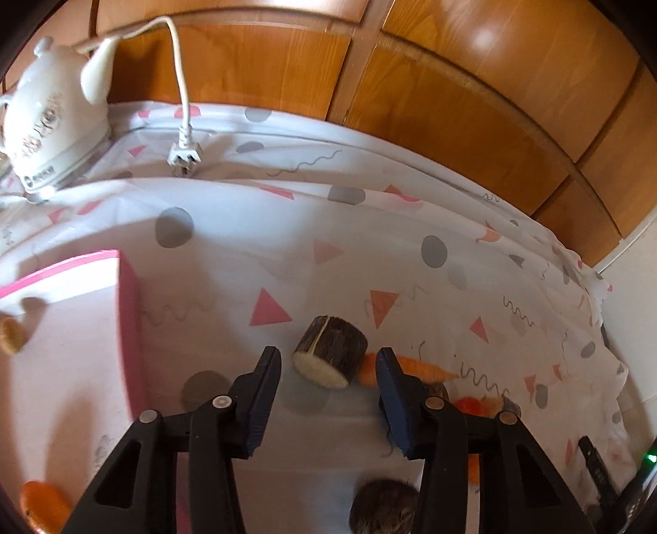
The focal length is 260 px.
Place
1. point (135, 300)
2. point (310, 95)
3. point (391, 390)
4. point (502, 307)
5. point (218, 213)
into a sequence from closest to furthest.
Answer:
point (391, 390) < point (135, 300) < point (218, 213) < point (502, 307) < point (310, 95)

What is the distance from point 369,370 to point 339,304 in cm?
5.1

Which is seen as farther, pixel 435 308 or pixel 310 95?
pixel 310 95

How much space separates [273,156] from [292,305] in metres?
0.156

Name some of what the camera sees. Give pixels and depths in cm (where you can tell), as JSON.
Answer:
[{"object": "dark round fruit", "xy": [384, 512]}, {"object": "small tan fruit", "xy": [11, 335]}, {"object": "pink-rimmed tray", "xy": [129, 329], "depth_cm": 9.8}, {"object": "orange", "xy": [43, 506]}, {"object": "carrot", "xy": [417, 368], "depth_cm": 12.3}, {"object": "white kettle", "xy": [51, 125]}]

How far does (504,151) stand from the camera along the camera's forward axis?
259 millimetres

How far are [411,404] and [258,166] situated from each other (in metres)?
0.222

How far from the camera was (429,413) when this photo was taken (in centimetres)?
6.1

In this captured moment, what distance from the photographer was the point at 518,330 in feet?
0.677

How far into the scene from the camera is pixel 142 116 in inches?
8.17

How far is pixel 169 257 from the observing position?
5.62 inches

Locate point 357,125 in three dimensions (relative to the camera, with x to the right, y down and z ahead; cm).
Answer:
(3.4, -16.8, 26.8)

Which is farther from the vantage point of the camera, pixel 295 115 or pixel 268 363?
pixel 295 115

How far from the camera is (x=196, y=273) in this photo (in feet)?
0.470

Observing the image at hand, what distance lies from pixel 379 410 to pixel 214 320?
0.108m

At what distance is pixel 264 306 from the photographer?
0.480 feet

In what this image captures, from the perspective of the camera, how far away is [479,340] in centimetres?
18.3

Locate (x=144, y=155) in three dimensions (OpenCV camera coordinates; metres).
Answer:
(-0.190, -0.121, 0.196)
